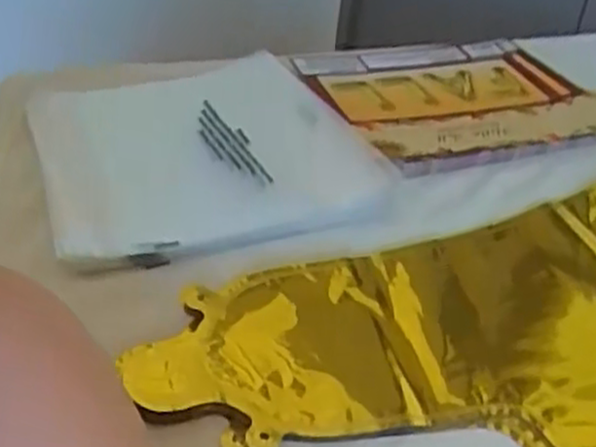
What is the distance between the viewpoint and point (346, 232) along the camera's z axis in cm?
48.5

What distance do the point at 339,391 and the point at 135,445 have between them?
10.0 centimetres

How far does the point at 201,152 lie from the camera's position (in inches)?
20.91

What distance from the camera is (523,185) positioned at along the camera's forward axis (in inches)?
22.72

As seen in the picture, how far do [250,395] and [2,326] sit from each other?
11.7 cm

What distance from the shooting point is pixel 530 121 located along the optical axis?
0.612 m

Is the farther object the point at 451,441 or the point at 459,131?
the point at 459,131

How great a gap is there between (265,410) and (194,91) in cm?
31.9

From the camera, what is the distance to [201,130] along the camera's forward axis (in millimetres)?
561

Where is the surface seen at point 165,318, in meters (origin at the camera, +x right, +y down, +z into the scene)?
(-0.072, 0.051, 0.417)

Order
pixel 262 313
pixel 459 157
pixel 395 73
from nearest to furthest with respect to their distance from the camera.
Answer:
pixel 262 313
pixel 459 157
pixel 395 73

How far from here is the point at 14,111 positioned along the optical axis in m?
0.552

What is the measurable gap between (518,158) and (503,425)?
0.266m

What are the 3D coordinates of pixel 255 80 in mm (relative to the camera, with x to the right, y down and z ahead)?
(-32, -107, 580)

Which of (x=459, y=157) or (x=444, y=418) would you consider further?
(x=459, y=157)

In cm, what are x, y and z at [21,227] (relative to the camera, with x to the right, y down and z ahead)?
(-16.8, 0.2, 46.8)

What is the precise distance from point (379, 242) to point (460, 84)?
0.780ft

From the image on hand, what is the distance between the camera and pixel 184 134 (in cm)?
58.2

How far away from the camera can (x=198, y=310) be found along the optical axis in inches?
15.70

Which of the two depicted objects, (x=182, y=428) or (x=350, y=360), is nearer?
(x=182, y=428)

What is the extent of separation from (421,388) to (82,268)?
7.64 inches

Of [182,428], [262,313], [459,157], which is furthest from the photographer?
[459,157]

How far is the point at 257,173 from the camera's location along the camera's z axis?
1.706 ft
